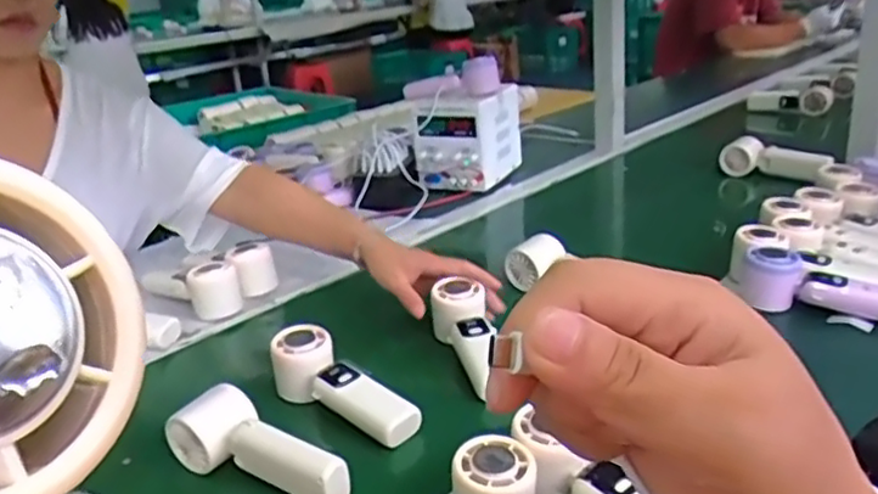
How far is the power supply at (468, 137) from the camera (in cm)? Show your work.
Opposite edges: (414, 138), (521, 137)
Real size ≈ 19.4 cm
Apparent size = √((521 - 414)² + (138 - 137)²) = 107 px
Focal length ≈ 730 px
Depth = focal length · real size / apparent size = 730 · 19.4 / 107 = 132.4 cm
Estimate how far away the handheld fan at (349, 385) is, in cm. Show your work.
Opposite edges: (273, 336), (401, 444)
Real size ≈ 15.0 cm
Apparent size = √((401 - 273)² + (444 - 336)²) = 167 px
Depth = focal length · real size / apparent size = 730 · 15.0 / 167 = 65.6 cm
